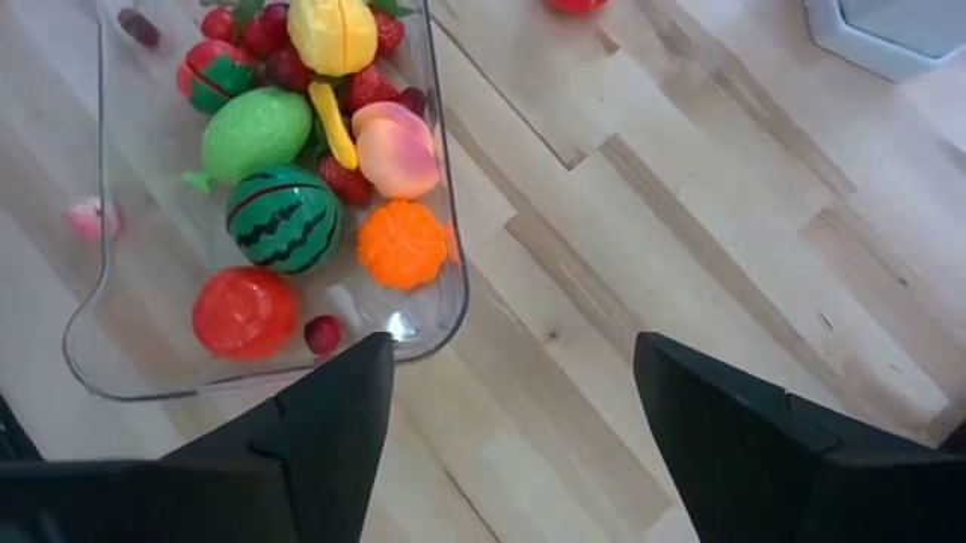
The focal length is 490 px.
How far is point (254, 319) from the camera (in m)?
0.264
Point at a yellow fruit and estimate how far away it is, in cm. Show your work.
Location: (334, 32)
Endpoints: (292, 38), (376, 38)
Size in the image = 376 - 292 = 84 px
Physical size: about 4.6 cm
Depth = focal length * physical size / size in the image = 490 * 4.6 / 84 = 26.8 cm
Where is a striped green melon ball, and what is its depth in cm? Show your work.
Location: (287, 216)
Endpoints: (255, 176), (318, 266)
Size in the image = sqrt((318 - 255)^2 + (266 - 176)^2) = 110 px
Physical size: about 5.7 cm
Depth = focal length * physical size / size in the image = 490 * 5.7 / 110 = 25.4 cm
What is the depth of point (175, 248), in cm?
31.4
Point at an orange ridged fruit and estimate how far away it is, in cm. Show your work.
Location: (400, 233)
Endpoints: (373, 213), (433, 279)
Size in the image = sqrt((433 - 373)^2 + (279 - 213)^2) = 89 px
Physical size: about 5.1 cm
Depth = focal length * physical size / size in the image = 490 * 5.1 / 89 = 28.1 cm
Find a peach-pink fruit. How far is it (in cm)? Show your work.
Location: (397, 160)
Endpoints: (365, 128), (425, 194)
Size in the image = sqrt((425 - 365)^2 + (194 - 128)^2) = 89 px
Physical size: about 5.0 cm
Depth = focal length * physical size / size in the image = 490 * 5.0 / 89 = 27.5 cm
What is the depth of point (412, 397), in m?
0.303
